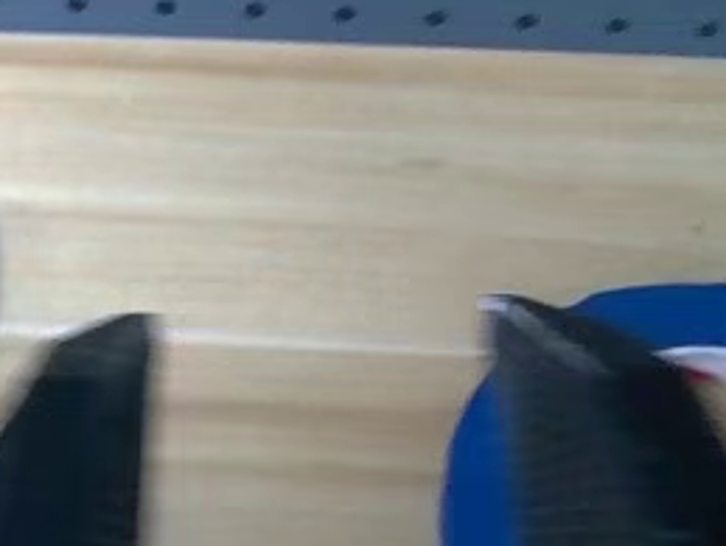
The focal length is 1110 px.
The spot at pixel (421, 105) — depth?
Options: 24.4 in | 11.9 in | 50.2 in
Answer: 11.9 in
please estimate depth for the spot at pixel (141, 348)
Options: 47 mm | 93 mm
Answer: 93 mm
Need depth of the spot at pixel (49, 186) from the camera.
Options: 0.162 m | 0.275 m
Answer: 0.275 m
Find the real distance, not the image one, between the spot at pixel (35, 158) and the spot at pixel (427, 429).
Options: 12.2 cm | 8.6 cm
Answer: 12.2 cm
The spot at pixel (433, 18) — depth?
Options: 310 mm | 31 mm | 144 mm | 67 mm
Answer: 310 mm
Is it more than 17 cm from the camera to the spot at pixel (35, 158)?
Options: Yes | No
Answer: Yes
